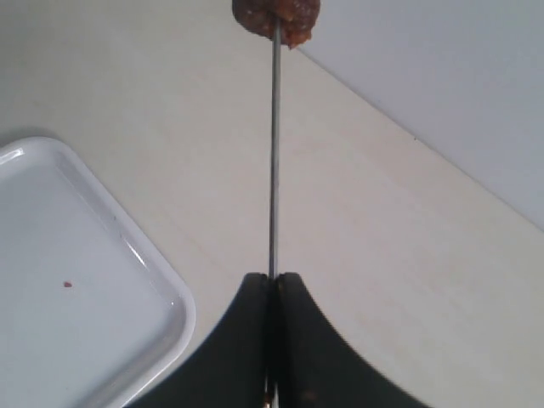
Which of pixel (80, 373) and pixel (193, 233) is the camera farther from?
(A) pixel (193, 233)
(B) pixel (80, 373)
A
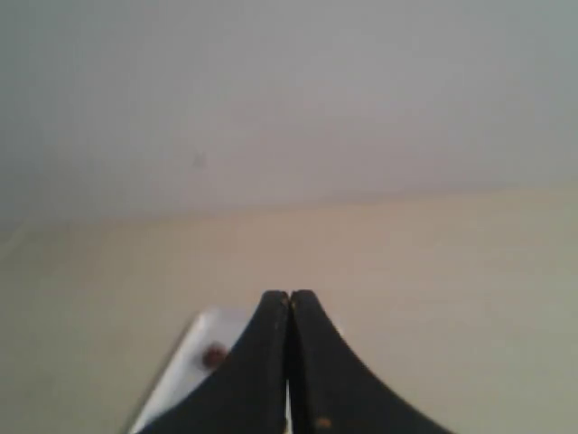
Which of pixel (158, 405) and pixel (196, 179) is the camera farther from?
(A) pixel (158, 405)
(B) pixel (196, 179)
B
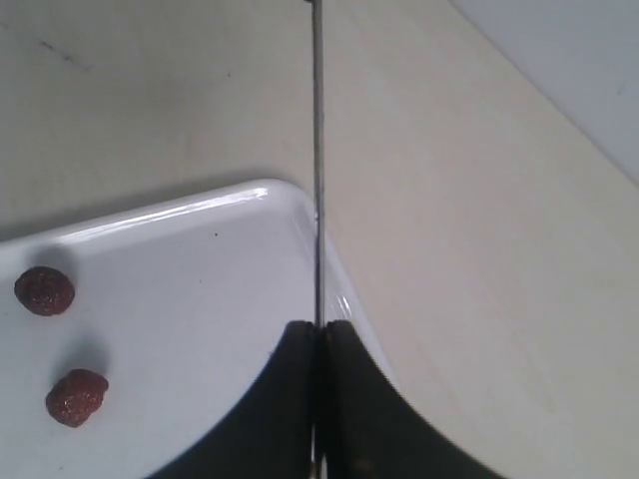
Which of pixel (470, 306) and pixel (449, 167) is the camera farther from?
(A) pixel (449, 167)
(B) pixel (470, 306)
A
